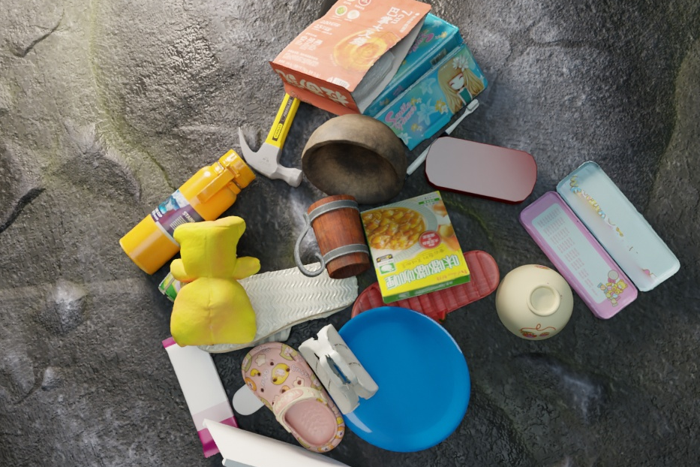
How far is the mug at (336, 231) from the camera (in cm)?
106.3
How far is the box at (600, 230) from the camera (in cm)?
106.2
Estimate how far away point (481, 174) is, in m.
1.070
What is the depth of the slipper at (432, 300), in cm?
106.4
